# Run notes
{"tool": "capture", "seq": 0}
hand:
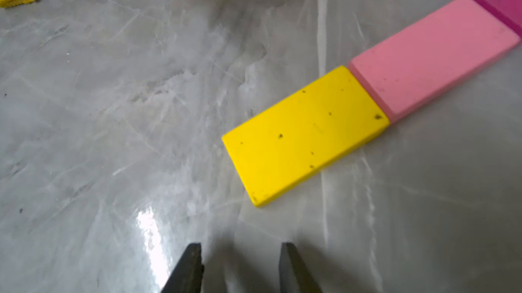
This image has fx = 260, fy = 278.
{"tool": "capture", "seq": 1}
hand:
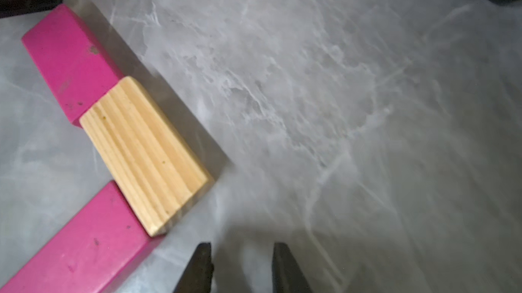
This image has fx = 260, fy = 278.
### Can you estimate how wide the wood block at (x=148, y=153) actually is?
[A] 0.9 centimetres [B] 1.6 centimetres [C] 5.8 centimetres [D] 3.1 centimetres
D

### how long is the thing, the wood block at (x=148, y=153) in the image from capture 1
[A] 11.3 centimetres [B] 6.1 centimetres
B

